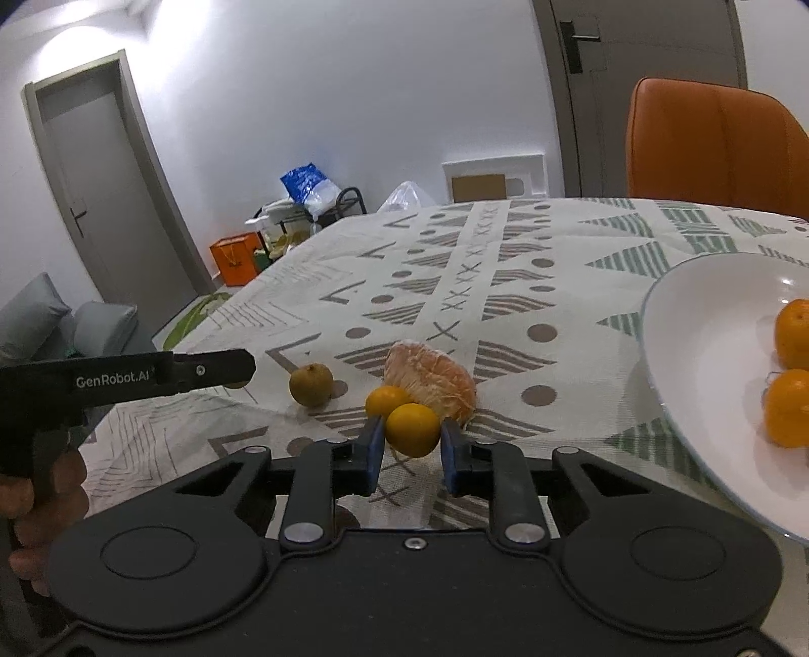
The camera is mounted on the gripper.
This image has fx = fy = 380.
(1) Suppose I mirror this picture across its vertical axis. Would the white plate at [708, 354] then appear on the right or left?
[A] left
[B] right
Solution: A
(2) Suppose a gust pushed the small orange fruit at [412, 428] leftward in the camera's view. Would that bring it nearer to the orange chair at [708, 147] side to side?
[A] no
[B] yes
Solution: A
(3) Measured horizontally, which is nearer the left border of the photo: the orange chair at [708, 147] or the small orange fruit at [412, 428]?
[A] the small orange fruit
[B] the orange chair
Solution: A
(4) If this photo were flipped upside down, would the orange chair at [708, 147] appear above the small orange fruit at [412, 428]?
[A] yes
[B] no
Solution: B
